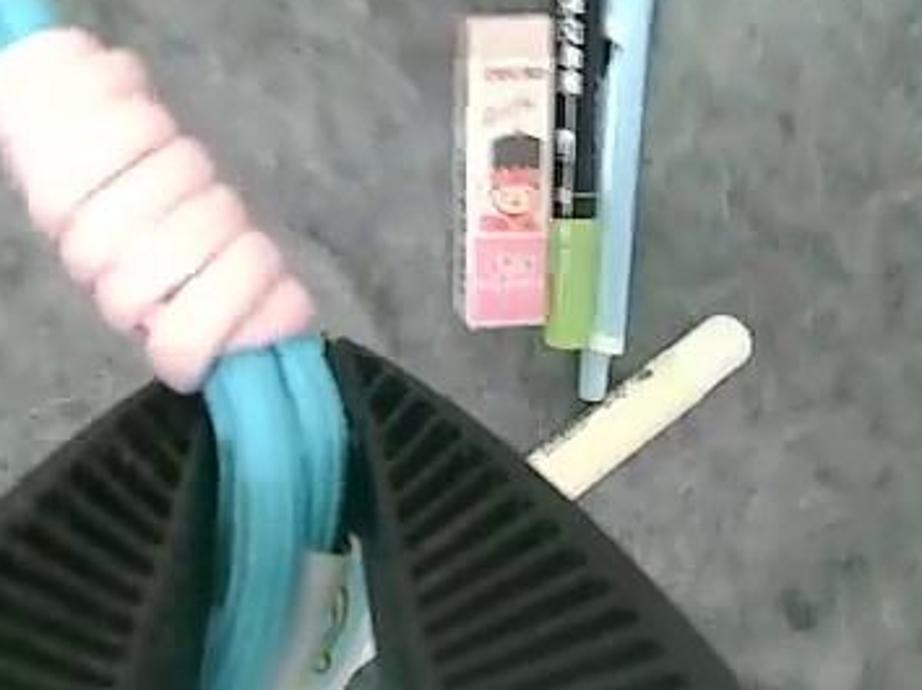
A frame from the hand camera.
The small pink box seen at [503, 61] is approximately 18 mm in width.
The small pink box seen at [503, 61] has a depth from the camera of 218 mm.
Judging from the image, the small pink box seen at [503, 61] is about 58 mm long.
